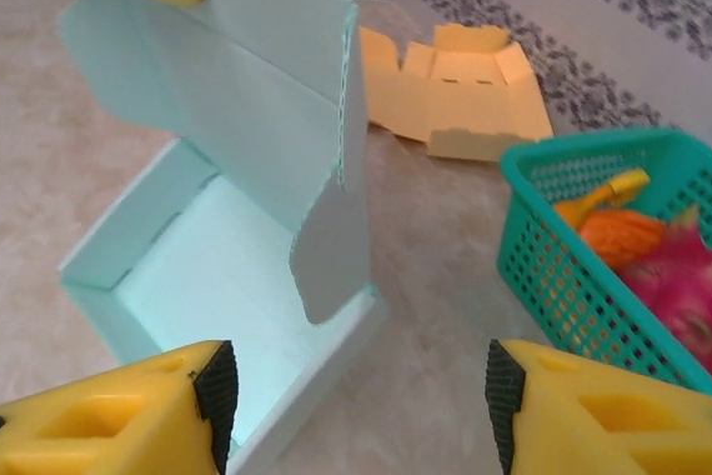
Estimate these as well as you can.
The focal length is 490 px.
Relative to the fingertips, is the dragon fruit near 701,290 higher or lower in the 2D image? Higher.
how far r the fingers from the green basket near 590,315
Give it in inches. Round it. Around 11in.
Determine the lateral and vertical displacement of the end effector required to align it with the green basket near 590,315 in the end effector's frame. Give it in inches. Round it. 6in right, 6in down.
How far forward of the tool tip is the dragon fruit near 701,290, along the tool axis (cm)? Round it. Around 19cm.
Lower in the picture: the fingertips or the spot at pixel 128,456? The spot at pixel 128,456.
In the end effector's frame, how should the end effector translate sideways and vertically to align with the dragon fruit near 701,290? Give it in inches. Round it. 9in right, 5in down.
